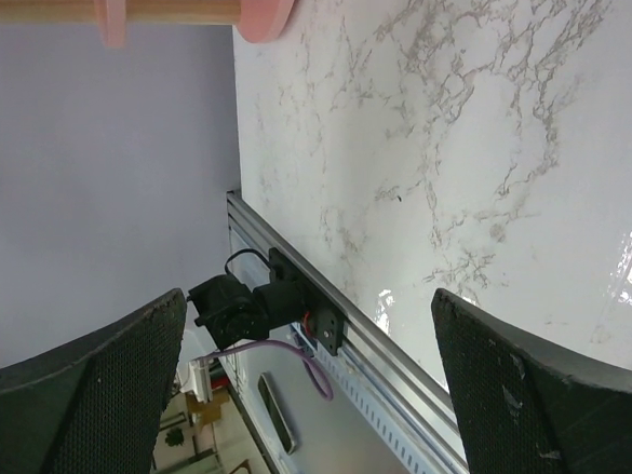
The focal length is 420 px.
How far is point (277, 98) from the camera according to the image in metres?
0.55

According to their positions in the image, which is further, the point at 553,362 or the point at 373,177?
the point at 373,177

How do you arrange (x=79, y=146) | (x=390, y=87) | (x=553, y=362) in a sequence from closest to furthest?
(x=553, y=362) → (x=390, y=87) → (x=79, y=146)

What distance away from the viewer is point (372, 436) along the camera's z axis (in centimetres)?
51.6

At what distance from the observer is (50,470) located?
0.234ft

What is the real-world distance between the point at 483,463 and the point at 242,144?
0.65 meters

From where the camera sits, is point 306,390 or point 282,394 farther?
point 282,394

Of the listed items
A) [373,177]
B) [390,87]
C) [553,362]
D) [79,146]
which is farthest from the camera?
[79,146]

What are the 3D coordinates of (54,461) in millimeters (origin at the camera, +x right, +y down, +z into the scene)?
(-46, 39, 73)

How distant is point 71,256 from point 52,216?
8.0cm

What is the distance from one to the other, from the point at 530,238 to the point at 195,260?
0.69 m

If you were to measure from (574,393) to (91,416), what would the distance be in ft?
0.29

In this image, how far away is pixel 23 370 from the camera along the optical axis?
0.08m

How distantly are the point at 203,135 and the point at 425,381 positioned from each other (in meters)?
0.56

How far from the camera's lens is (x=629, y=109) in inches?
8.34

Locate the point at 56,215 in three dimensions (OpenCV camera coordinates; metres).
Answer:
(-0.422, -0.035, 0.678)

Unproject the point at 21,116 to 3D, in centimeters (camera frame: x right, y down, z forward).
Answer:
(-42.3, -17.3, 59.5)

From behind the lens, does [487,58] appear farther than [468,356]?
Yes

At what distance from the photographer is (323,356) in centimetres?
58.7

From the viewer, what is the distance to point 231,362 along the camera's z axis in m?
1.10

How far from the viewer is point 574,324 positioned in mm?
262

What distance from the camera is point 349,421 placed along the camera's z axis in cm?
56.5

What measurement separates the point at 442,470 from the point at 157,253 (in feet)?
2.00
